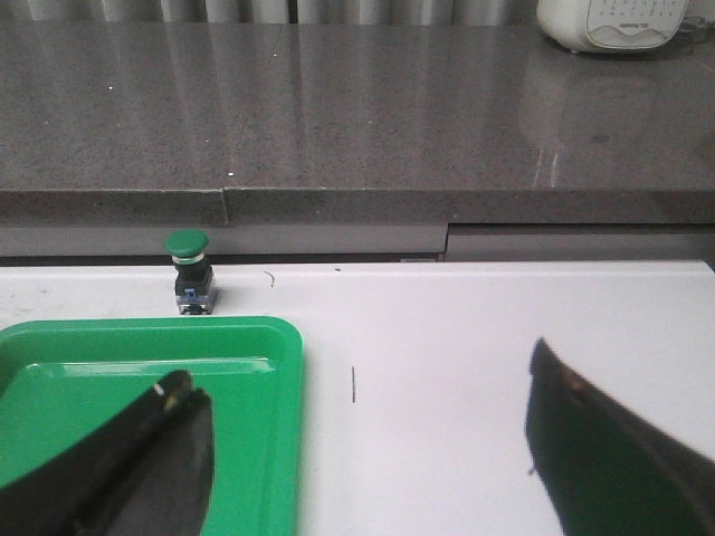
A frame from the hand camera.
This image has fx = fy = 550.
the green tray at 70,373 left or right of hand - Left
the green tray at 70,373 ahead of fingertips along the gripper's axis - 0.30 metres
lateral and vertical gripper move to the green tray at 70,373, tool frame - Left 0.24 metres, down 0.18 metres
